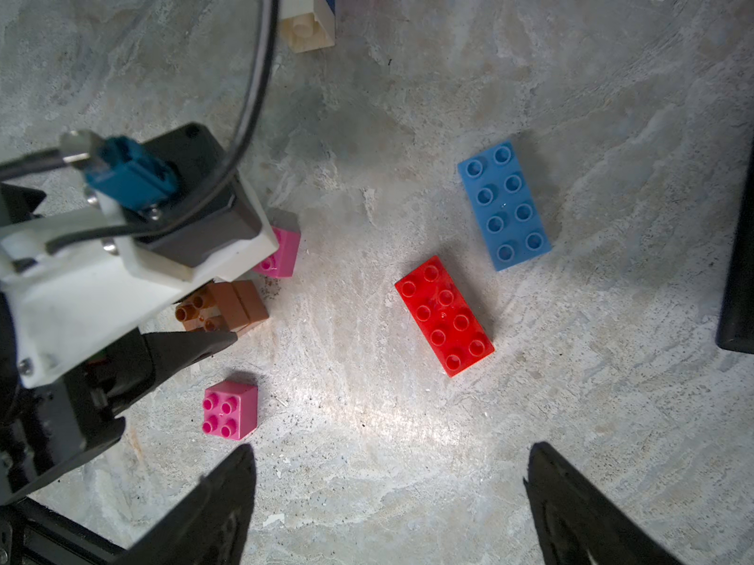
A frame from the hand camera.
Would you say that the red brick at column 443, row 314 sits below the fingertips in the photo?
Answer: no
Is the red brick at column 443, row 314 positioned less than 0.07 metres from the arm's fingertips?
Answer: no
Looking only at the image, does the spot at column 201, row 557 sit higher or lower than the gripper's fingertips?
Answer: lower
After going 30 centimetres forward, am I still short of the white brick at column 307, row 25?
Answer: no
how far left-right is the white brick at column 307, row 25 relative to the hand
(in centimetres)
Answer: left by 5.2 centimetres
